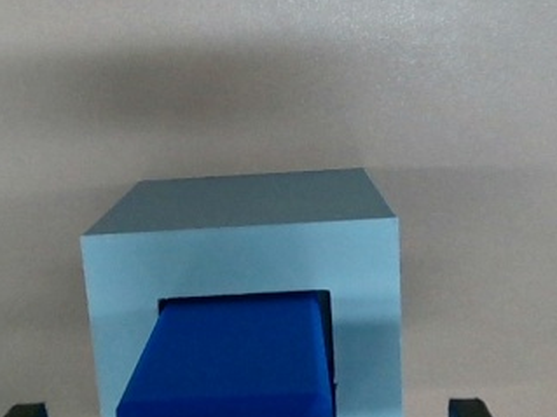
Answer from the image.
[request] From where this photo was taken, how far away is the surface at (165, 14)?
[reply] 25.6 centimeters.
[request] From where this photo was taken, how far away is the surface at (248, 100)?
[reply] 26.3 centimeters.
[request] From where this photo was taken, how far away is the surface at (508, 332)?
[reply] 28.5 centimeters.
